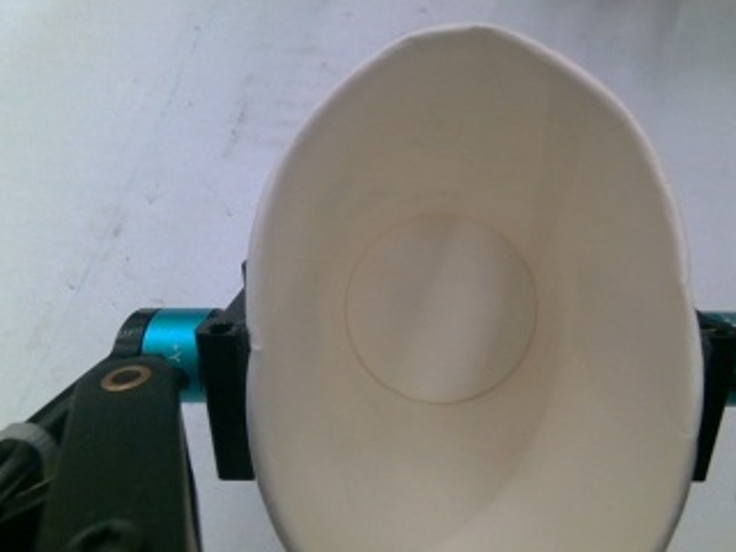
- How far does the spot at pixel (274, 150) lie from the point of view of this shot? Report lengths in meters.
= 0.229
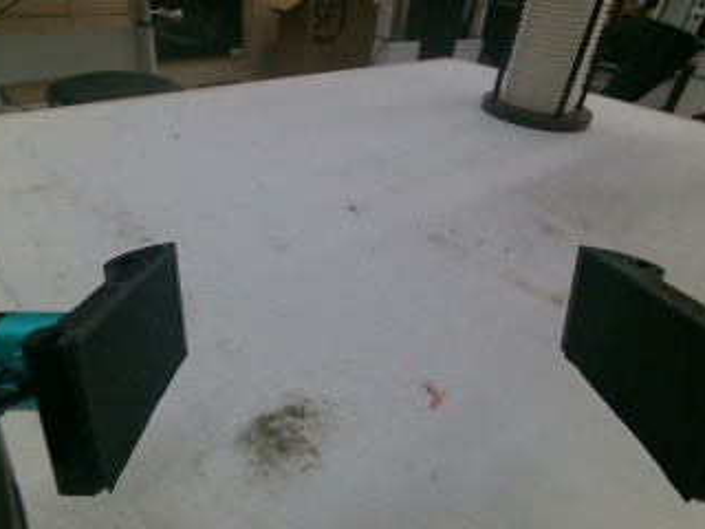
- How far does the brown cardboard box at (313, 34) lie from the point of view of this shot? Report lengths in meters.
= 2.412
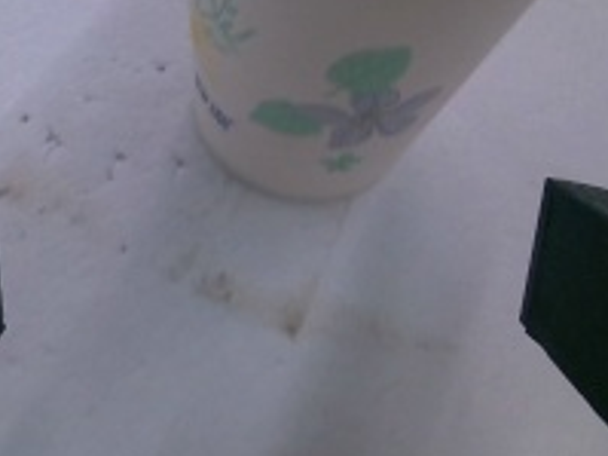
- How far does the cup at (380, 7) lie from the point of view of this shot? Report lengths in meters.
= 0.091
